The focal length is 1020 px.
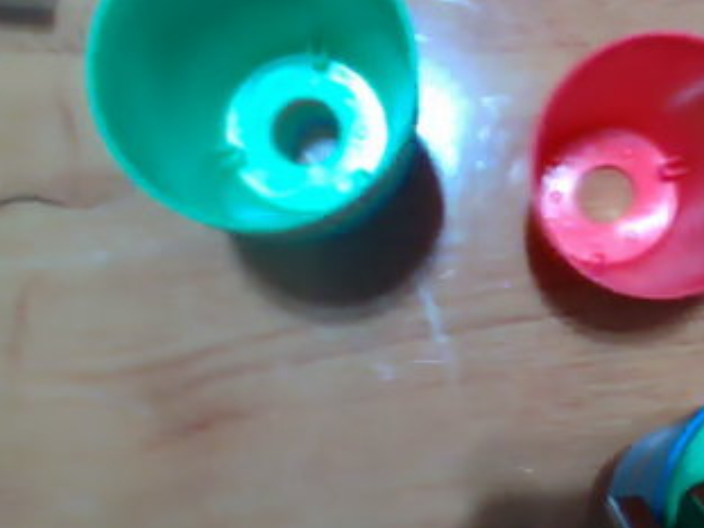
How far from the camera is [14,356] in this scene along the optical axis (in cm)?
39.1

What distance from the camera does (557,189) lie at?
374mm

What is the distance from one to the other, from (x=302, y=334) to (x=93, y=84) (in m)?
0.158

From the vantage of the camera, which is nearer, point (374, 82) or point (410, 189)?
point (374, 82)

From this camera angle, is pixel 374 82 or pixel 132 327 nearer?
pixel 374 82

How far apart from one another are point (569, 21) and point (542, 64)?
0.062 ft

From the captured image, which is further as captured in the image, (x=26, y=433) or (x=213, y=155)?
(x=26, y=433)

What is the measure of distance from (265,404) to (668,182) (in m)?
0.170

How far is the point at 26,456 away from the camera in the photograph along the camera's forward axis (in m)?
0.390

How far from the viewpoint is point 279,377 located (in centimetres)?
38.3

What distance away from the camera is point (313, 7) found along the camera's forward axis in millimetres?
303

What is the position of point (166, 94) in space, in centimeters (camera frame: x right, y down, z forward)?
(-5.0, -4.6, 29.1)

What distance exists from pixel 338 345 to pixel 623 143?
0.129 metres

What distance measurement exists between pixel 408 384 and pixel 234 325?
0.222ft

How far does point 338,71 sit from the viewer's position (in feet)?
1.090

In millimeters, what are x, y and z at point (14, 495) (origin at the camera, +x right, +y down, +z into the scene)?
(-121, 84, 390)

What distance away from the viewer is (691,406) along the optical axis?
0.371m

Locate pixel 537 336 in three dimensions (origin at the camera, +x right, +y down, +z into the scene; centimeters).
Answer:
(6.9, 2.7, 37.5)

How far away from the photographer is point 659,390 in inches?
14.63

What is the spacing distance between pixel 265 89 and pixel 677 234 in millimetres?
153

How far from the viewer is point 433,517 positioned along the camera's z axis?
378 mm
